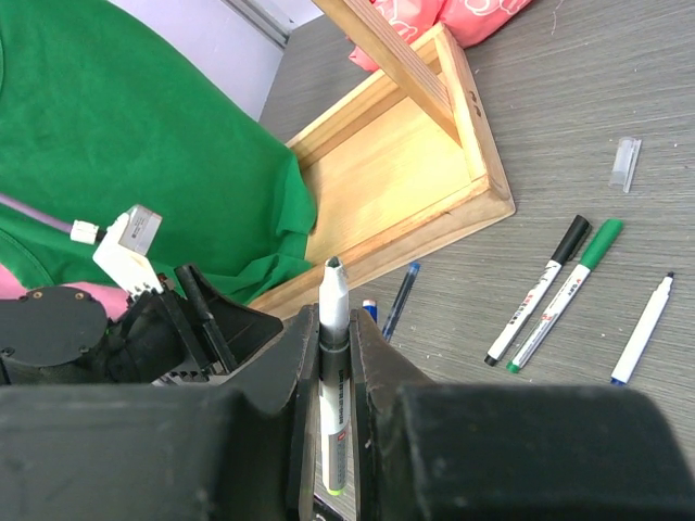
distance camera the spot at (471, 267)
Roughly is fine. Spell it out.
sixteen inches
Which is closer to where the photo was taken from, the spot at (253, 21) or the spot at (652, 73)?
the spot at (652, 73)
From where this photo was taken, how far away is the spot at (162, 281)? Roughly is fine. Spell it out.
fourteen inches
